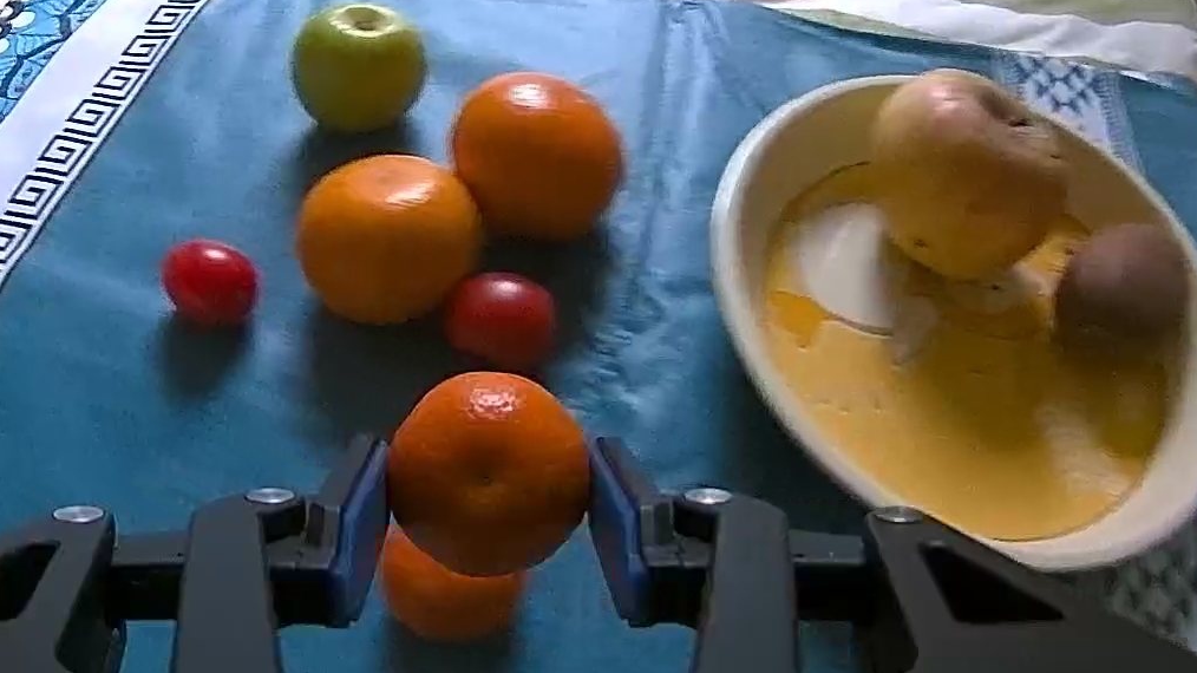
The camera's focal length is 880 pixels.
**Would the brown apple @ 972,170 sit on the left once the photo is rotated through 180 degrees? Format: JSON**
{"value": "yes"}

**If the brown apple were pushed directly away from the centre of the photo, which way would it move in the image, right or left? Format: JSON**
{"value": "right"}

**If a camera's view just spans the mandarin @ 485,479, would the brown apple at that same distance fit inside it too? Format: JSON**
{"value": "no"}

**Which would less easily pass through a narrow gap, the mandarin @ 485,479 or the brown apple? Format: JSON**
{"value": "the brown apple"}

